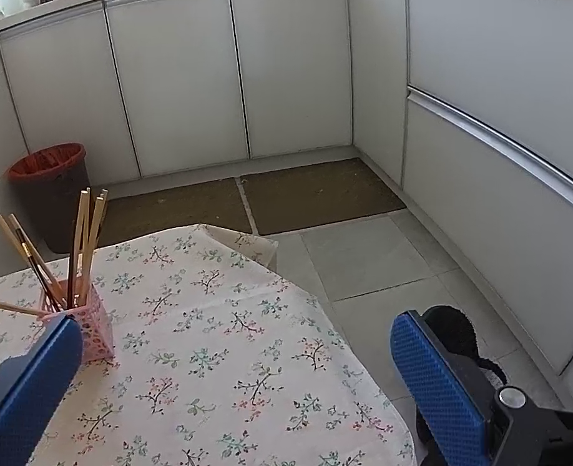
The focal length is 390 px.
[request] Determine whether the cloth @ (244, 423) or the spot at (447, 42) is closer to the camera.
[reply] The cloth @ (244, 423)
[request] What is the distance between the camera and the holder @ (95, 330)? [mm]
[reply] ~434 millimeters
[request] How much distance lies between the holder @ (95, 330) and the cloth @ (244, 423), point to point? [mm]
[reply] ~219 millimeters
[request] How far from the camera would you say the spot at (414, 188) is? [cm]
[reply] ~105.8 centimeters
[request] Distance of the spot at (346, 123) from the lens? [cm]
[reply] ~137.9 centimeters
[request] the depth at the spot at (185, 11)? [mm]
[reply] ~1020 millimeters
